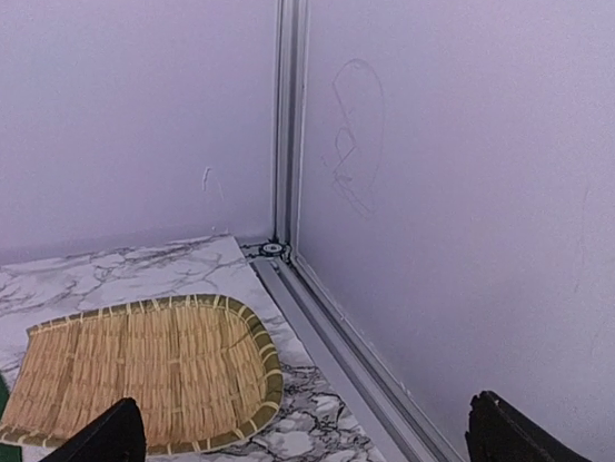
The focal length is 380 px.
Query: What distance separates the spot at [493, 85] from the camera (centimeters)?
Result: 21.1 centimeters
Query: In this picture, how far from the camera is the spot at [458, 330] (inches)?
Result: 10.5 inches
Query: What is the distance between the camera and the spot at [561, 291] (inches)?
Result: 7.3 inches
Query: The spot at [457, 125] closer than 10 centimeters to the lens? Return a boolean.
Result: false
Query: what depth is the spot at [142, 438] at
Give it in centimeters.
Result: 9.2 centimeters
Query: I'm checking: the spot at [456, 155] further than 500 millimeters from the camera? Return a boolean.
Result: false
